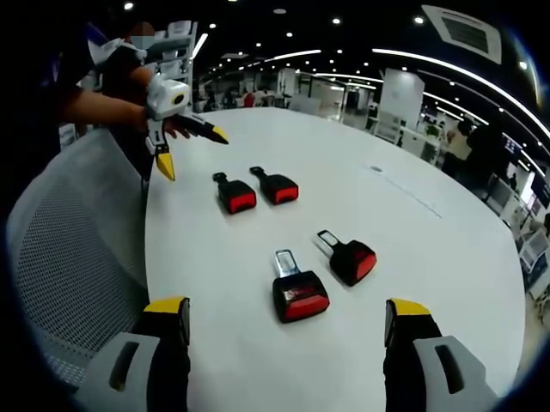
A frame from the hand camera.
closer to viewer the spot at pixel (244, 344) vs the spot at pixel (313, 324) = The spot at pixel (244, 344).
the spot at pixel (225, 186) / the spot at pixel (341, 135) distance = 29.9 inches.
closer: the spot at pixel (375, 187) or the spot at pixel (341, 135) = The spot at pixel (375, 187).
